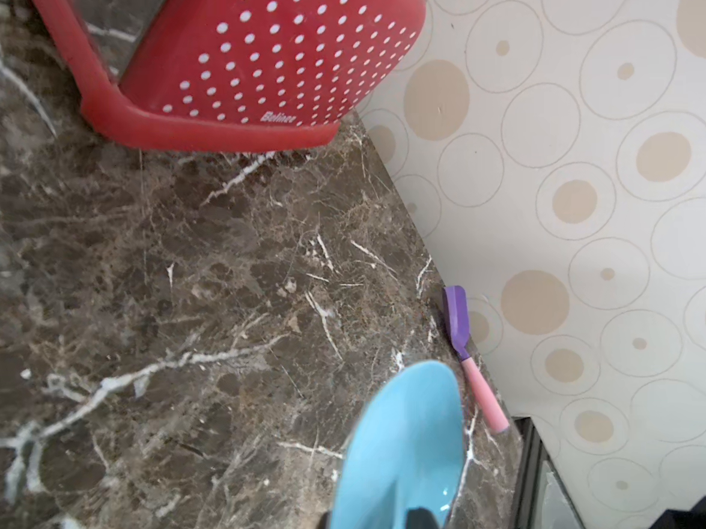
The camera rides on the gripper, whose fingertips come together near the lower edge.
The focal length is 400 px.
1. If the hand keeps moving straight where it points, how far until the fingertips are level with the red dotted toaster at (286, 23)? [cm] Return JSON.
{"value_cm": 24.3}
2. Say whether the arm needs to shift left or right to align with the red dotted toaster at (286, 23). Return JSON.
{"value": "left"}
